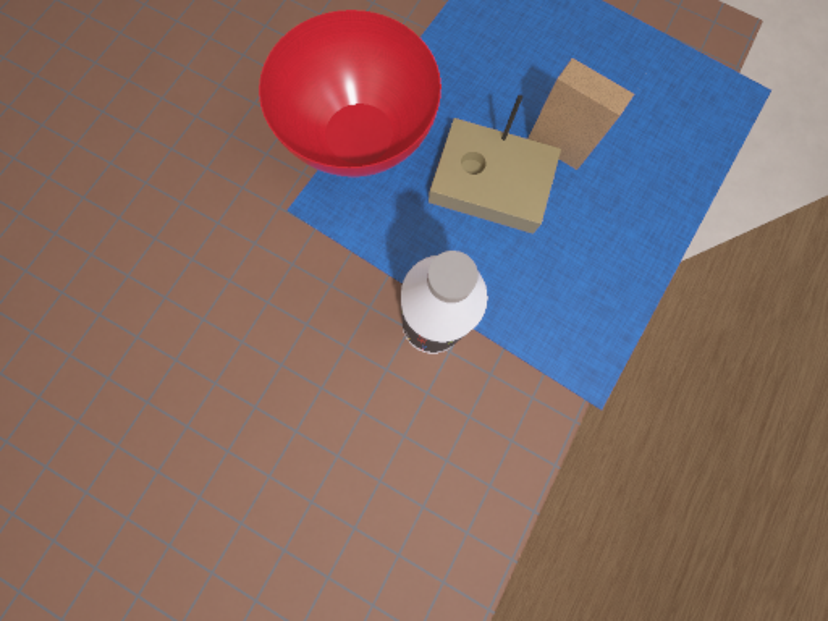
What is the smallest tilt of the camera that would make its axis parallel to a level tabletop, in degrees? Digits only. 79
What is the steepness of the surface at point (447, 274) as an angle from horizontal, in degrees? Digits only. 0
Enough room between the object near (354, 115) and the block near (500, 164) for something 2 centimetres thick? Yes.
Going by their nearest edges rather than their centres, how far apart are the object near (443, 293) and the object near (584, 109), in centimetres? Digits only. 21
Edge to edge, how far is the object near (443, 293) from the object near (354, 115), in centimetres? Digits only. 12
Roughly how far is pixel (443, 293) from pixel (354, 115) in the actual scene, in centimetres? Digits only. 33
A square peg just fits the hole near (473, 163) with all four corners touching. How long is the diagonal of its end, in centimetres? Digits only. 3
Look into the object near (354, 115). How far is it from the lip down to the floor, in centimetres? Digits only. 7
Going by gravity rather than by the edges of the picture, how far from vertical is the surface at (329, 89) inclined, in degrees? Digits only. 47
